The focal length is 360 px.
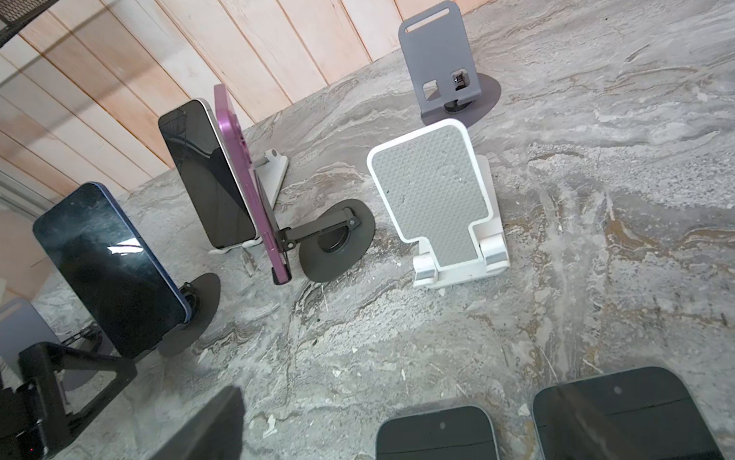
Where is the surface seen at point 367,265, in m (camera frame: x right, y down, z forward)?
(0.001, 0.028, 0.309)

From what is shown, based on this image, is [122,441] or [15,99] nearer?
[122,441]

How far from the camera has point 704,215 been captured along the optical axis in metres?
0.19

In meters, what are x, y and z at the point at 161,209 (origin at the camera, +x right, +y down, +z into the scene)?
(-0.332, -0.034, 0.601)

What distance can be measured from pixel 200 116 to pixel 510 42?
13.38 inches

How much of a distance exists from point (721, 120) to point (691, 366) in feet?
0.52

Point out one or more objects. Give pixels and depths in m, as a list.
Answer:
- purple phone (246, 178): 0.244 m
- empty white stand (433, 199): 0.225 m

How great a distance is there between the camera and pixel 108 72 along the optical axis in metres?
0.55

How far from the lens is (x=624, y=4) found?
31.4 centimetres

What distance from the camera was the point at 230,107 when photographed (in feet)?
0.77

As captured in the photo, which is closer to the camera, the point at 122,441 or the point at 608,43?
the point at 608,43

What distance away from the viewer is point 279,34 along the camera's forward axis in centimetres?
49.7

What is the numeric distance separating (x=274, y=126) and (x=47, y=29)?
325 millimetres

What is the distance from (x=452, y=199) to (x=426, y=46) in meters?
0.16

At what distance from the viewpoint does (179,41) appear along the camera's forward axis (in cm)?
51.3

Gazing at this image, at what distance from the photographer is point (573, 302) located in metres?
0.21

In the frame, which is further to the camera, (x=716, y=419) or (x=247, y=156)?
(x=247, y=156)

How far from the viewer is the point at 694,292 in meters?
0.18
